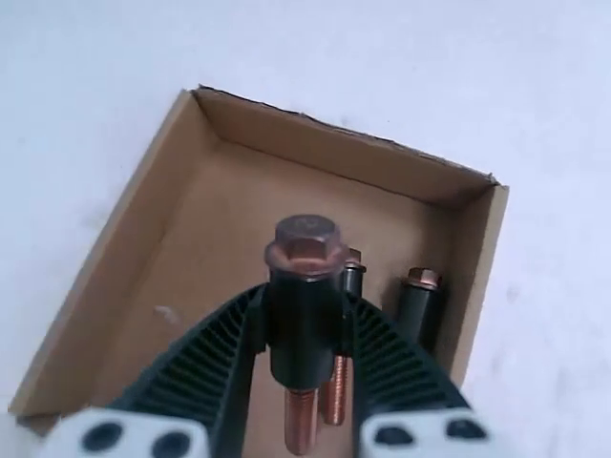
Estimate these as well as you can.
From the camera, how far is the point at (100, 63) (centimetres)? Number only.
26.5
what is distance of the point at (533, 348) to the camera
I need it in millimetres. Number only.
205
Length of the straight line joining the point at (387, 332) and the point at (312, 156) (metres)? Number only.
0.136
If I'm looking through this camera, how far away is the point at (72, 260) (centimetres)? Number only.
22.9
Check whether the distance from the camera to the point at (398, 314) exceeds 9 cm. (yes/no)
Yes.
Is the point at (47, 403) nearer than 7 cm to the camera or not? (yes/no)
No.
